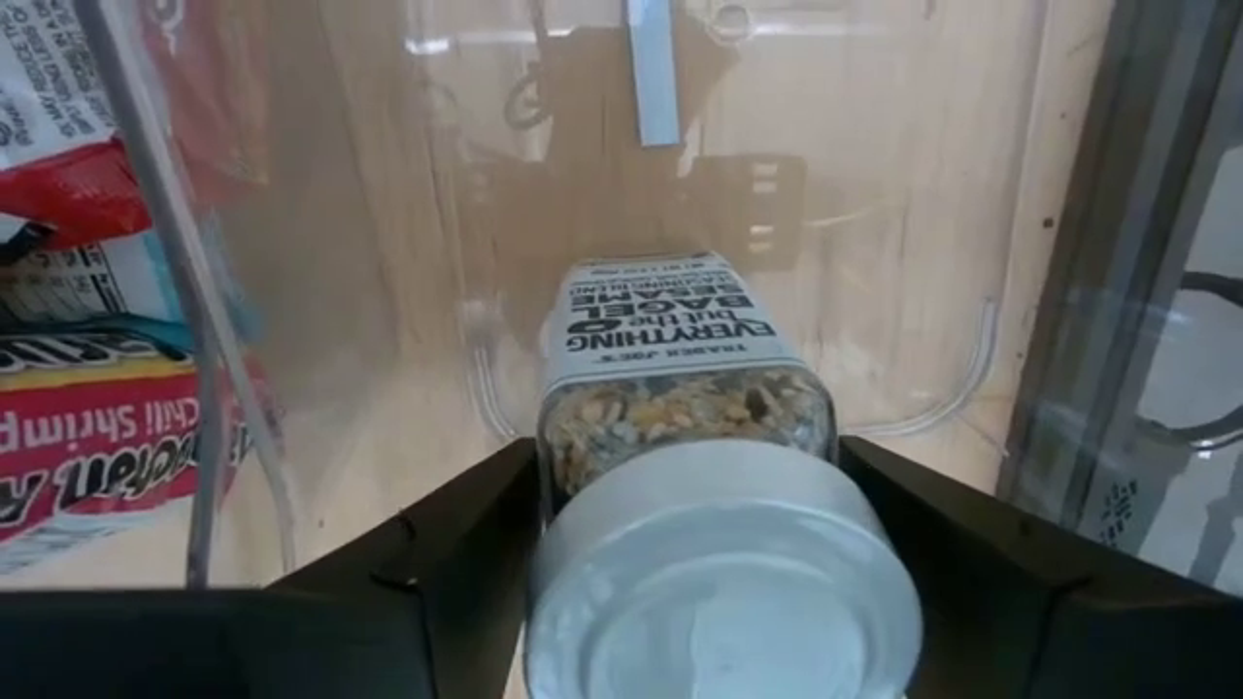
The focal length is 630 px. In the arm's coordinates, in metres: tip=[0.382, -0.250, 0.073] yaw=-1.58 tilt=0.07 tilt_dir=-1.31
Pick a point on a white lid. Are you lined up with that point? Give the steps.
White lid: pixel (723, 591)
Spot straight below the gripper: (684, 459)
Gap right in the image: about -0.003 m
Gap up in the image: about 0.010 m, ignoring height (the point only appears below the landing spot because of the viewpoint)
Image right, in the arm's axes = (cos(yaw), sin(yaw)) = (cos(-1.58), sin(-1.58)) = (-0.009, -1.000)
Image up, in the arm's axes = (-sin(yaw), cos(yaw)) = (1.000, -0.009)
Move = gap right * image right + gap up * image up = -0.003 * (-0.009, -1.000) + 0.010 * (1.000, -0.009) = (0.010, 0.003) m
Goal = tip + move = (0.382, -0.250) + (0.010, 0.003) = (0.392, -0.247) m
Length of the move = sqrt(0.010^2 + 0.003^2) = 0.010 m
Lined up (within 0.02 m)? 0.010 < 0.02, so yes
